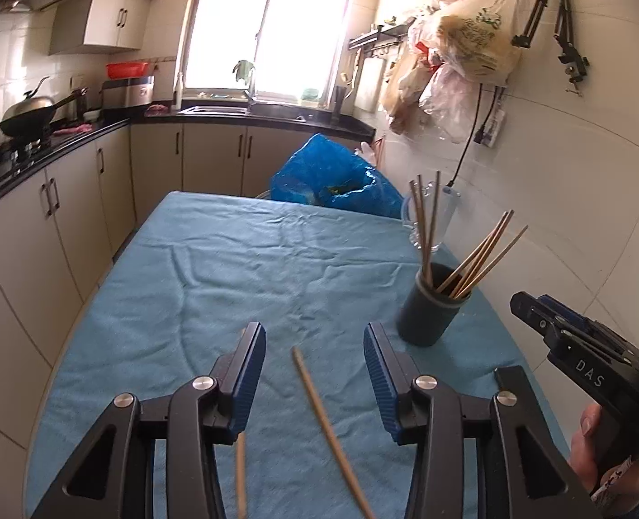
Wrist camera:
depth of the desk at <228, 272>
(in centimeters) Its depth is about 41.9 cm.
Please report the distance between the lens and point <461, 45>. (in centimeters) 46.6 cm or so.
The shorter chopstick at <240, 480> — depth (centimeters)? It's about 18.1 cm away.
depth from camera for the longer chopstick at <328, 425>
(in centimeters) 25.3 cm from the camera.
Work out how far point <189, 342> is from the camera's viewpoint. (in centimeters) Somewhere near 29.8 cm.
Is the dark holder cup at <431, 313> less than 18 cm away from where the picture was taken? no
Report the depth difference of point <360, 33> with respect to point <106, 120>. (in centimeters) Point <360, 33> is 41.6 cm farther back.
